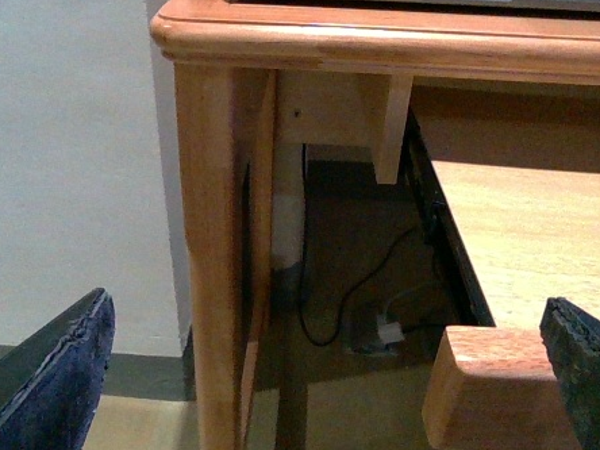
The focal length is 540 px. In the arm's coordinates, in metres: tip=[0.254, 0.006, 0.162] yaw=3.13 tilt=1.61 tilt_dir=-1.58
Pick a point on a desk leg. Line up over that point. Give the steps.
Desk leg: pixel (218, 99)
Where the gripper would land: below the image
Error right in the image ≈ -0.044 m
Error up in the image ≈ 0.245 m
Image right, in the arm's axes = (cos(yaw), sin(yaw)) = (cos(3.13), sin(3.13)) = (-1.000, 0.012)
Image up, in the arm's axes = (-sin(yaw), cos(yaw)) = (-0.012, -1.000)
Move = error right × image right + error up × image up = -0.044 × (-1.000, 0.012) + 0.245 × (-0.012, -1.000) = (0.041, -0.246) m
Goal = tip + move = (0.254, 0.006) + (0.041, -0.246) = (0.295, -0.240) m
Length of the move = √(0.041² + (-0.246)²) = 0.249 m
Lined up already (within 0.02 m)? 0.249 ≥ 0.02, so no
